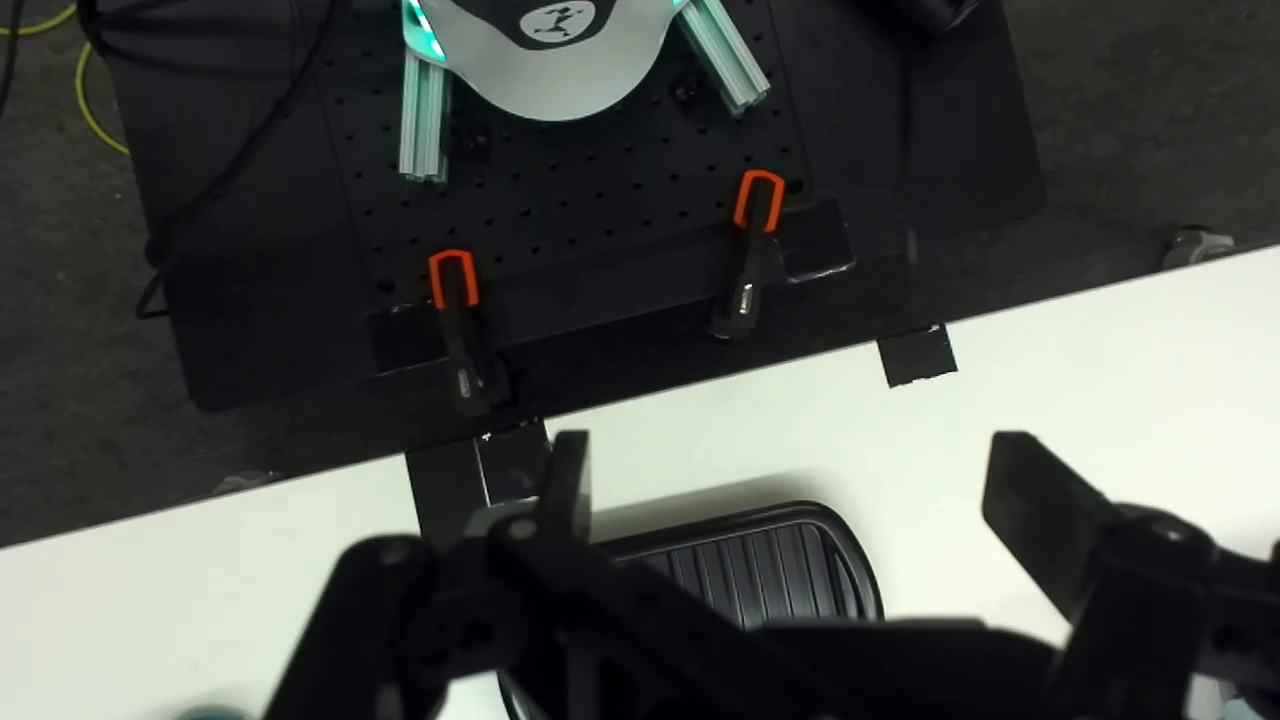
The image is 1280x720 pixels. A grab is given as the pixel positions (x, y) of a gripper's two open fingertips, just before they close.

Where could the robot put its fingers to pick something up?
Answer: [[433, 357], [504, 285]]

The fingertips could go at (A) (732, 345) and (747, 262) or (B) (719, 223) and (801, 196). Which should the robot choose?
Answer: B

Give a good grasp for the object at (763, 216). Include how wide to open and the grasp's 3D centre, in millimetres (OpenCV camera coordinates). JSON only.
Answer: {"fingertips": [[718, 258], [783, 292]], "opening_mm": 50, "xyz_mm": [73, -59, 496]}

